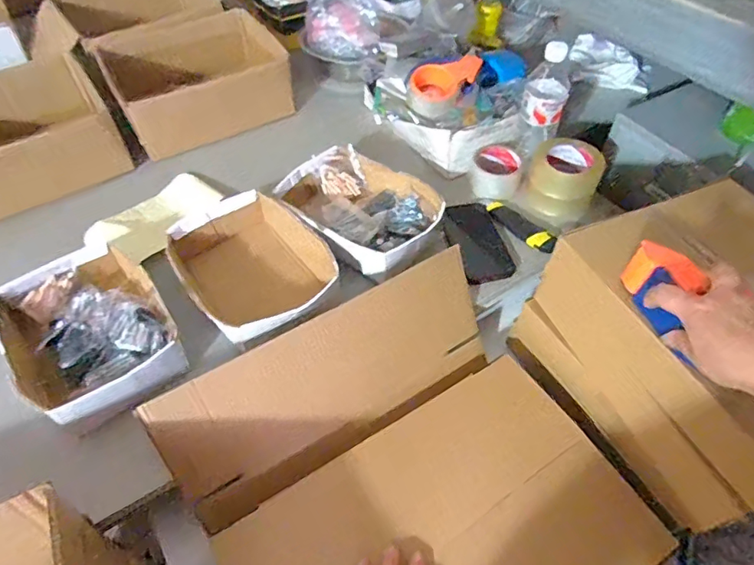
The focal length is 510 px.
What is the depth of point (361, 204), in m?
0.81
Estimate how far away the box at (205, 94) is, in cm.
107.1
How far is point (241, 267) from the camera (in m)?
0.72
